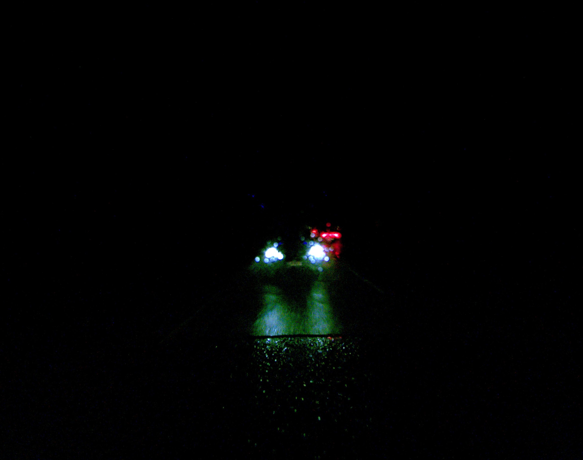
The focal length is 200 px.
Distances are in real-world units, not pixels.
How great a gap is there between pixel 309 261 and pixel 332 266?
289 centimetres

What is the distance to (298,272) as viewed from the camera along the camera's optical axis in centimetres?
640

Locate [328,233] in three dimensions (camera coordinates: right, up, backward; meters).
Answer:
(3.56, -0.09, -20.21)

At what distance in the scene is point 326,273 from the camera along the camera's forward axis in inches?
300

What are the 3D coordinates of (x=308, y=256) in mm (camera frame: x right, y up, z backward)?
(490, -771, -6422)

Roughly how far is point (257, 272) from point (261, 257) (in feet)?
11.5

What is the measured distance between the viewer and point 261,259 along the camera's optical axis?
1114 centimetres

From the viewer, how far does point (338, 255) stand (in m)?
12.6

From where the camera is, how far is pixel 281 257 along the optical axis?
21.0 feet

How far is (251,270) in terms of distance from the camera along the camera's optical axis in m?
8.51

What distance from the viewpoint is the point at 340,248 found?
54.2 ft

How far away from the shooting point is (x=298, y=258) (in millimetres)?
6388

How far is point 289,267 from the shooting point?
249 inches

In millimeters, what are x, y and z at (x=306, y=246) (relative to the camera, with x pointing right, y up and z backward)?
(484, -515, -7165)
